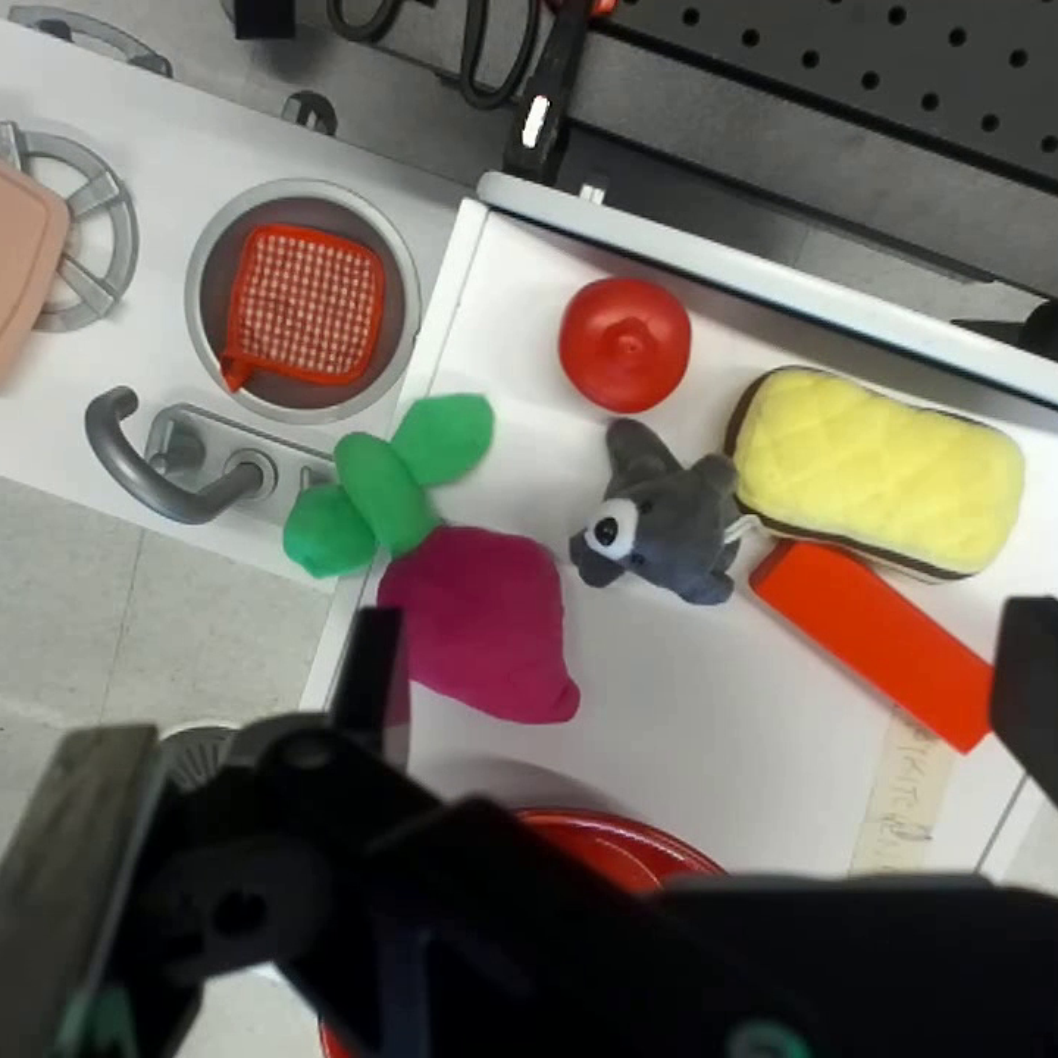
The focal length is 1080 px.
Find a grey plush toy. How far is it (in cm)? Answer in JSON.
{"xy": [660, 534], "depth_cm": 31.4}
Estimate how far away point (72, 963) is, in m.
0.084
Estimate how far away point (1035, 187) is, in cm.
45.1
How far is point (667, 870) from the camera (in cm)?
35.4
